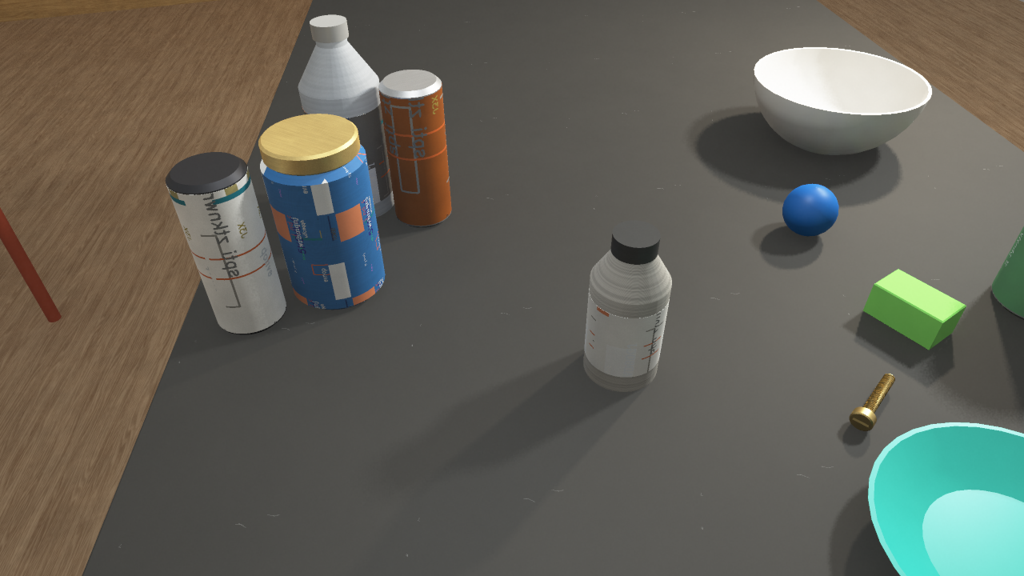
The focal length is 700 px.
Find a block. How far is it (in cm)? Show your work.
Location: (914, 309)
Edge pixels: (900, 332), (926, 284)
Size in the image = √((926 - 900)² + (332 - 284)²) = 55 px
Physical size ≈ 4.2 cm
Distance from the camera = focal length · physical size / size in the image = 700 · 4.2 / 55 = 53.5 cm
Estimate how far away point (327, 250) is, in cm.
51.9
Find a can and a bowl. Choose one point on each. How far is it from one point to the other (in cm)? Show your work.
Can: at (228, 241), depth ≈ 48.3 cm
Bowl: at (838, 92), depth ≈ 80.9 cm
Gap across the image ≈ 60.6 cm
Depth gap = 80.9 - 48.3 = 32.6 cm
Distance = √(gap across the image² + depth gap²) = √(60.6² + 32.6²) = 68.8 cm
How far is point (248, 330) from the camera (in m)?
0.53
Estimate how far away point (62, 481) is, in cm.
128.7
